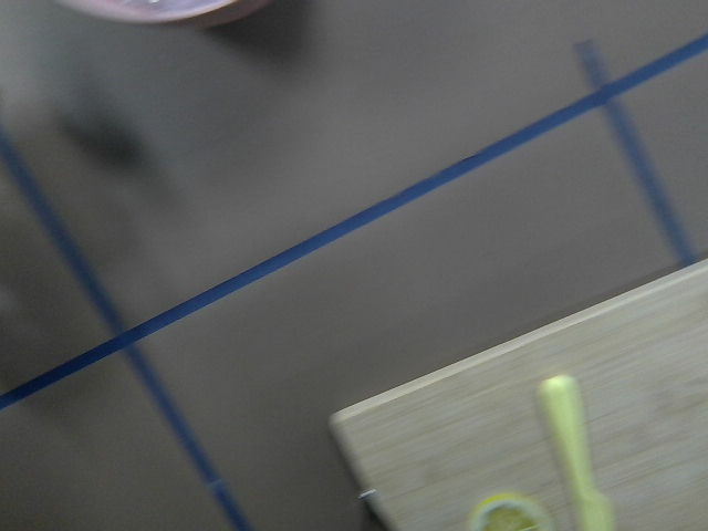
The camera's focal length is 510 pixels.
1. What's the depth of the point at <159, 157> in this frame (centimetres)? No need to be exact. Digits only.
38
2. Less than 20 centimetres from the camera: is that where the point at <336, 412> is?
no
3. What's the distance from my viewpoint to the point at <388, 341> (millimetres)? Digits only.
390
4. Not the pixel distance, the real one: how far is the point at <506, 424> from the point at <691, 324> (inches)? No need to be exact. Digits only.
6
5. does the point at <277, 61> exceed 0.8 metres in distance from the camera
no
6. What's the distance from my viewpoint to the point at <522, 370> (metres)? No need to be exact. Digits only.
0.37
